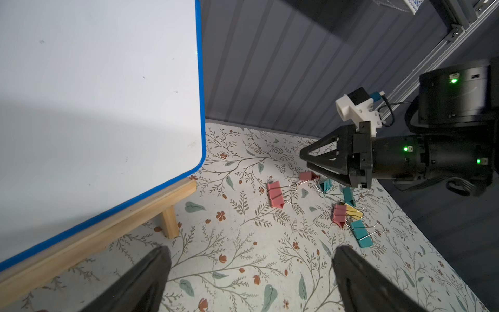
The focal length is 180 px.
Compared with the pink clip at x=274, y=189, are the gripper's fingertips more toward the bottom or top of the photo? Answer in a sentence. The gripper's fingertips are closer to the bottom edge than the pink clip at x=274, y=189.
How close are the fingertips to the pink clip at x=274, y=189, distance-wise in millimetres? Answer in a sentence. From the end effector fingertips to the pink clip at x=274, y=189 it is 285 millimeters.
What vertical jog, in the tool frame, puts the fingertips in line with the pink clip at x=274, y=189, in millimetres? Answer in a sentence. The gripper's vertical error to the pink clip at x=274, y=189, expressed in its own frame, is 141 millimeters down.
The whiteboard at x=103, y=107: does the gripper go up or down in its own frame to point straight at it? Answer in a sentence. To aim directly at the whiteboard at x=103, y=107, the end effector must shift, in its own frame, up.
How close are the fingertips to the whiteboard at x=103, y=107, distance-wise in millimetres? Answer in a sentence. From the end effector fingertips to the whiteboard at x=103, y=107 it is 139 millimeters.
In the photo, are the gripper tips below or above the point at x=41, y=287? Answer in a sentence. The gripper tips appear above the point at x=41, y=287 in the photo.
